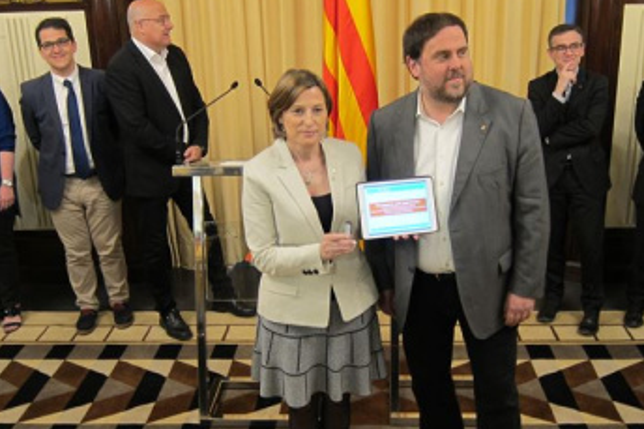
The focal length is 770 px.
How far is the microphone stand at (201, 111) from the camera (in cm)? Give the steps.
Endpoints: (234, 80), (185, 164)
Actual span ≈ 37.4 cm
Span in pixels = sqrt((234 - 185)^2 + (164 - 80)^2) = 97 px
Distance = focal length * actual span / span in pixels = 770 * 37.4 / 97 = 296.9 cm
